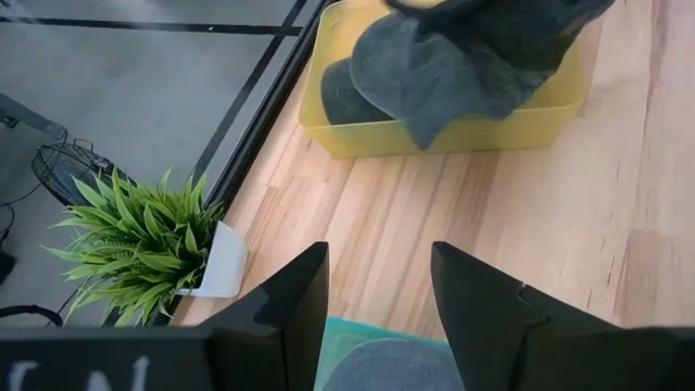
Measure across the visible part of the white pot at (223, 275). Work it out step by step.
Real size ≈ 6.8 cm
Edge pixels: (206, 297), (240, 236)
Apparent size = √((240 − 206)² + (297 − 236)²) = 70 px
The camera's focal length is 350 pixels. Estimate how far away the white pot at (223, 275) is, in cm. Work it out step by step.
Distance = focal length × real size / apparent size = 350 × 6.8 / 70 = 34.0 cm
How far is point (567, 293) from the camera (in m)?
0.282
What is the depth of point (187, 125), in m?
1.820
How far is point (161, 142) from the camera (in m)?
1.811
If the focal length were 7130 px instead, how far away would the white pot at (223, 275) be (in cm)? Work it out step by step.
Distance = focal length × real size / apparent size = 7130 × 6.8 / 70 = 692.6 cm
